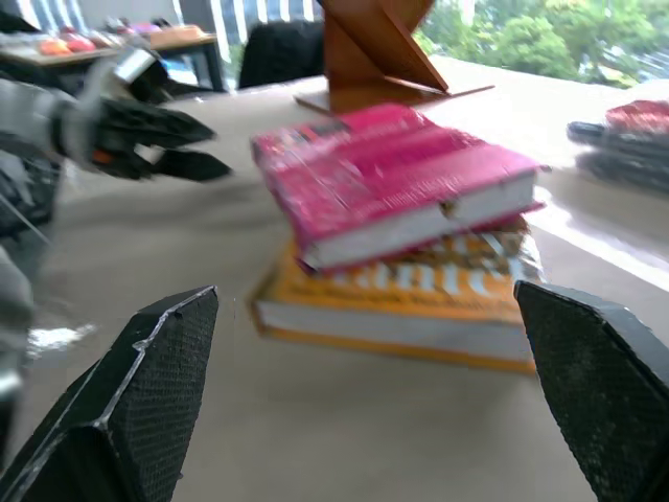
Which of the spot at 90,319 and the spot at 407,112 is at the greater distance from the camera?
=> the spot at 407,112
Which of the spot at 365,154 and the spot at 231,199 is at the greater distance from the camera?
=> the spot at 231,199
